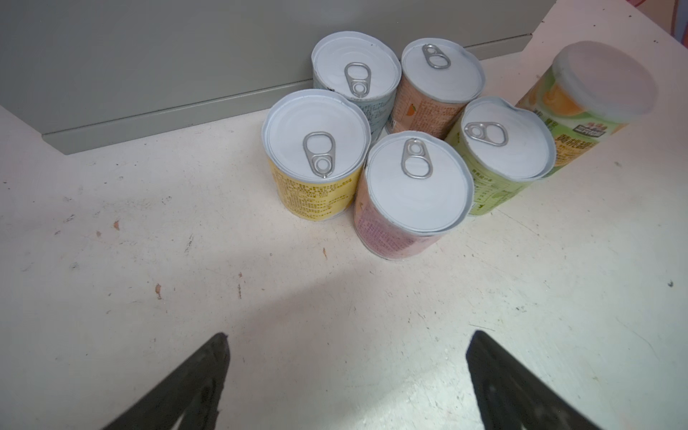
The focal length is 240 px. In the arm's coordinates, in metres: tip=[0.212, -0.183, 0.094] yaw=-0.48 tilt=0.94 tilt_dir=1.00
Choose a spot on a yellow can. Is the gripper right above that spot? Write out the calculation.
Yellow can: pixel (316, 156)
Where the gripper would land: (329, 346)
Offset right in the picture ~ -0.015 m
Offset up in the picture ~ 0.105 m
Picture right, in the arm's axes = (cos(yaw), sin(yaw)) = (cos(-0.48), sin(-0.48)) = (0.887, -0.462)
Picture up, in the arm's axes = (-sin(yaw), cos(yaw)) = (0.462, 0.887)
Move = offset right * picture right + offset up * picture up = -0.015 * (0.887, -0.462) + 0.105 * (0.462, 0.887) = (0.035, 0.100) m
Target = tip + move = (0.212, -0.183) + (0.035, 0.100) = (0.247, -0.083) m
Length of the move = sqrt(0.035**2 + 0.100**2) = 0.106 m
Lined up (within 0.02 m)? 0.106 >= 0.02, so no
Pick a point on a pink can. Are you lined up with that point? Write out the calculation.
Pink can: pixel (413, 185)
Where the gripper would land: (329, 346)
Offset right in the picture ~ 0.050 m
Offset up in the picture ~ 0.089 m
Picture right, in the arm's axes = (cos(yaw), sin(yaw)) = (cos(-0.48), sin(-0.48)) = (0.887, -0.462)
Picture up, in the arm's axes = (-sin(yaw), cos(yaw)) = (0.462, 0.887)
Move = offset right * picture right + offset up * picture up = 0.050 * (0.887, -0.462) + 0.089 * (0.462, 0.887) = (0.085, 0.056) m
Target = tip + move = (0.212, -0.183) + (0.085, 0.056) = (0.297, -0.127) m
Length of the move = sqrt(0.085**2 + 0.056**2) = 0.102 m
Lined up (within 0.02 m)? 0.102 >= 0.02, so no
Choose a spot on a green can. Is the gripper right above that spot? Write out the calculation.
Green can: pixel (502, 148)
Where the gripper would land: (329, 346)
Offset right in the picture ~ 0.123 m
Offset up in the picture ~ 0.123 m
Picture right, in the arm's axes = (cos(yaw), sin(yaw)) = (cos(-0.48), sin(-0.48)) = (0.887, -0.462)
Picture up, in the arm's axes = (-sin(yaw), cos(yaw)) = (0.462, 0.887)
Move = offset right * picture right + offset up * picture up = 0.123 * (0.887, -0.462) + 0.123 * (0.462, 0.887) = (0.166, 0.052) m
Target = tip + move = (0.212, -0.183) + (0.166, 0.052) = (0.378, -0.131) m
Length of the move = sqrt(0.166**2 + 0.052**2) = 0.174 m
Lined up (within 0.02 m)? 0.174 >= 0.02, so no
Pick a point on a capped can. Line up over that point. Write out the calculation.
Capped can: pixel (596, 85)
Where the gripper would land: (329, 346)
Offset right in the picture ~ 0.192 m
Offset up in the picture ~ 0.162 m
Picture right, in the arm's axes = (cos(yaw), sin(yaw)) = (cos(-0.48), sin(-0.48)) = (0.887, -0.462)
Picture up, in the arm's axes = (-sin(yaw), cos(yaw)) = (0.462, 0.887)
Move = offset right * picture right + offset up * picture up = 0.192 * (0.887, -0.462) + 0.162 * (0.462, 0.887) = (0.245, 0.055) m
Target = tip + move = (0.212, -0.183) + (0.245, 0.055) = (0.457, -0.128) m
Length of the move = sqrt(0.245**2 + 0.055**2) = 0.251 m
Lined up to begin with (within 0.02 m)? 0.251 >= 0.02, so no
